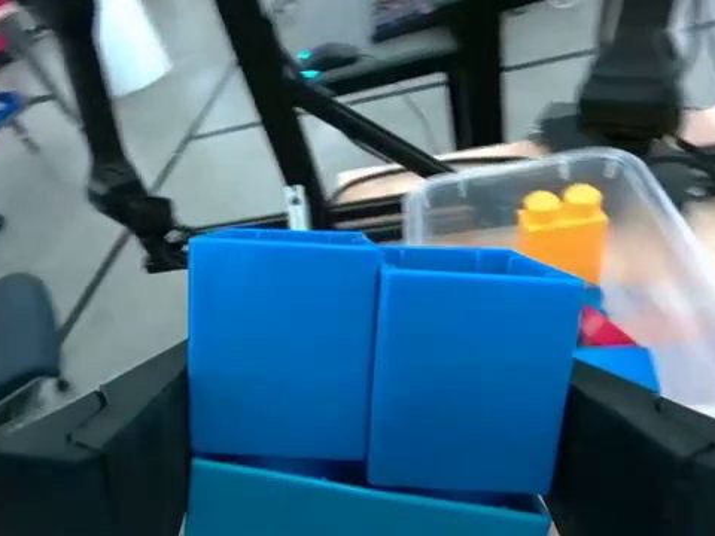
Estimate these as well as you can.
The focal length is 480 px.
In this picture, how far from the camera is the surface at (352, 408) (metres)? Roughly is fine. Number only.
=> 0.08
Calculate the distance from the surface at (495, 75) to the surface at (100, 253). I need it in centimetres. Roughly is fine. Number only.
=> 215
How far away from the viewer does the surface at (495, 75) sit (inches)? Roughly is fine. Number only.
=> 37
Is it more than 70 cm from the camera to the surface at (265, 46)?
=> No.
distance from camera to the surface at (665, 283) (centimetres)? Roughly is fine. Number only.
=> 35
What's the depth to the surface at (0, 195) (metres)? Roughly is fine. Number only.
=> 3.23
